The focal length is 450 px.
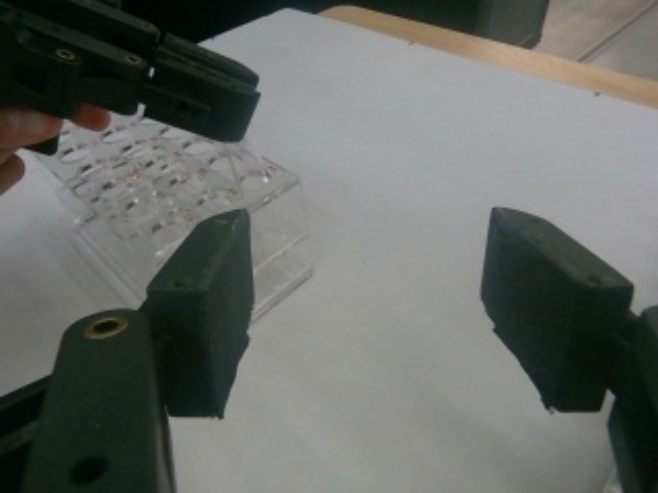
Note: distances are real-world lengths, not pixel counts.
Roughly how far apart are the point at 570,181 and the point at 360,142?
156 mm

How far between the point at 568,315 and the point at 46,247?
317mm

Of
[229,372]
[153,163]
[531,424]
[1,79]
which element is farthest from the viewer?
[153,163]

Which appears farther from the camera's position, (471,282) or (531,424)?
(471,282)

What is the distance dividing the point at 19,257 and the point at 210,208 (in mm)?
172

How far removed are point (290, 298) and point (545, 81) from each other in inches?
13.01

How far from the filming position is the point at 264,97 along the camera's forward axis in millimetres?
422

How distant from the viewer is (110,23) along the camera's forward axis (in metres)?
0.178

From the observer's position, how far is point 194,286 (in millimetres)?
72

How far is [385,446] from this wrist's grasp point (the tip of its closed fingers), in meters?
0.115

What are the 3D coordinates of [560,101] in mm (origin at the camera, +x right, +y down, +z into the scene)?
(201, -126, 383)

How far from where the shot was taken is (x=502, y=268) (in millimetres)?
93

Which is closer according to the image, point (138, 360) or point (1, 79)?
point (138, 360)

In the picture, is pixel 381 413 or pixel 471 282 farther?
pixel 471 282

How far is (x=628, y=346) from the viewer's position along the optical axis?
2.77 inches

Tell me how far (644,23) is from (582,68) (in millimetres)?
2390

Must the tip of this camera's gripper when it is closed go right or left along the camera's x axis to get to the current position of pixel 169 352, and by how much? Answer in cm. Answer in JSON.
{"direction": "left", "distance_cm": 3.7}

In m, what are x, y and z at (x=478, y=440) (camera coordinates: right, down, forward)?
(0.065, 0.084, 0.191)

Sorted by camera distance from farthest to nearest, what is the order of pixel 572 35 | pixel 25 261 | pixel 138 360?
1. pixel 572 35
2. pixel 25 261
3. pixel 138 360

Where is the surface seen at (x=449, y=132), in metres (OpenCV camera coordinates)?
(0.098, -0.093, 0.361)

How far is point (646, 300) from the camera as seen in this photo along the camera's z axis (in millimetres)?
235

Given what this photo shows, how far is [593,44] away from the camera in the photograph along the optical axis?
81.84 inches

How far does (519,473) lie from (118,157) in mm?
246

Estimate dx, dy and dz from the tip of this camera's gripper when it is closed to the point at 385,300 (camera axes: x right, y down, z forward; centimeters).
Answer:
(2.1, 2.4, 13.5)

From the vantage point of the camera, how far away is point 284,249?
23.4 cm

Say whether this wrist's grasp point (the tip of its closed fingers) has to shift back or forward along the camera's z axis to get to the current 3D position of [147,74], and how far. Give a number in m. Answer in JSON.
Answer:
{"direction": "forward", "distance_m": 0.051}

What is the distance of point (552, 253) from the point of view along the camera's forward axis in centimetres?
7.9
